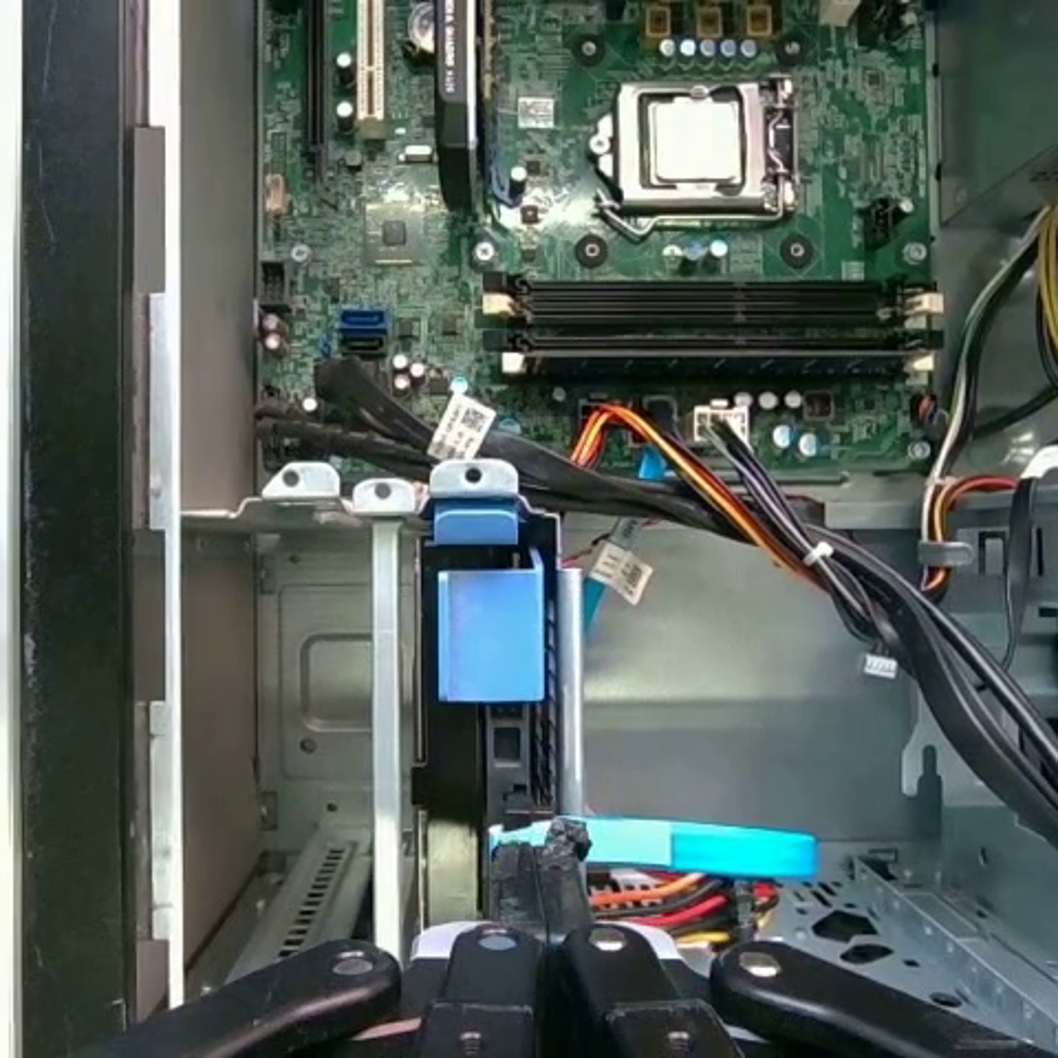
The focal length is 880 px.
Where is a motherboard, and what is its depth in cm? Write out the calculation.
Pixel: (543, 208)
Opposite edges: (263, 238), (931, 238)
Size in the image = 931 - 263 = 668 px
Real size ≈ 24.6 cm
Depth = focal length * real size / size in the image = 880 * 24.6 / 668 = 32.4 cm
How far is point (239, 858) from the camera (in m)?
0.277
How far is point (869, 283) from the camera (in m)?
0.312
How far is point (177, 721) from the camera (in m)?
0.164
